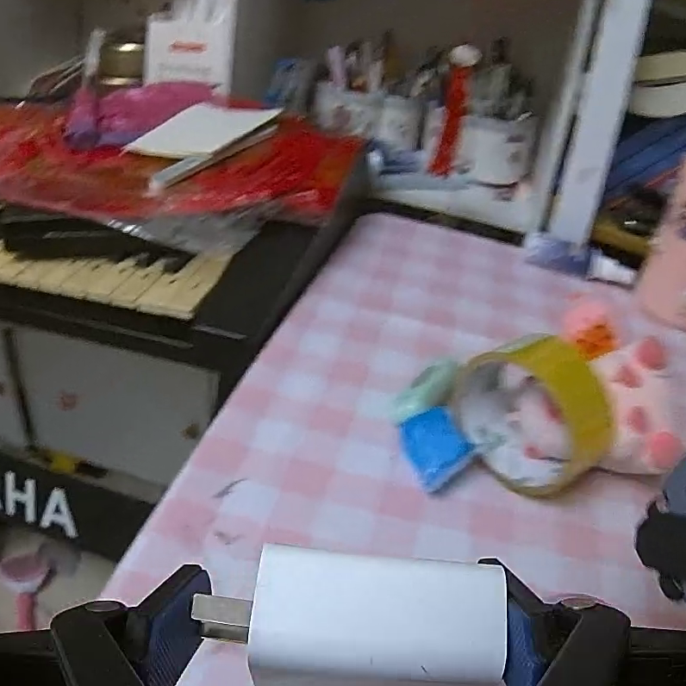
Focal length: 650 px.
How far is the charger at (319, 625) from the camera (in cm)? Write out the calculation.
Real size ≈ 6.0 cm
Edges: (192, 614), (506, 643)
Apparent size = √((506 − 192)² + (643 − 614)²) = 315 px
Depth = focal length × real size ÷ apparent size = 650 × 6.0 ÷ 315 = 12.4 cm
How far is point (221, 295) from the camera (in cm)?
47.2
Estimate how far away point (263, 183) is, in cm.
53.1
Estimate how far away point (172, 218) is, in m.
0.470
